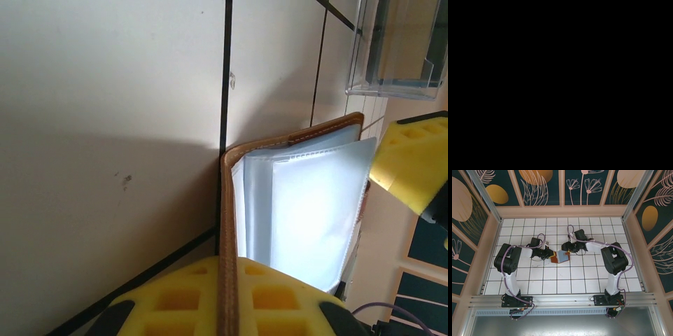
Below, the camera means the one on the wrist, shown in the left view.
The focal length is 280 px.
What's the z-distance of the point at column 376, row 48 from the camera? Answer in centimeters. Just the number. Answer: 22.8
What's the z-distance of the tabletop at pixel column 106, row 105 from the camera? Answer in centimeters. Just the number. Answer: 5.9
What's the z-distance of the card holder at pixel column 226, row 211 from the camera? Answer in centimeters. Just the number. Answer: 9.0
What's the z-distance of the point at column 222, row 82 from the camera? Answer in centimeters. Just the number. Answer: 9.2
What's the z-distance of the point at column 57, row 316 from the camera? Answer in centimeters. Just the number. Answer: 6.0
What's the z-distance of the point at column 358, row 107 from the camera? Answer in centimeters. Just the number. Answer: 31.0
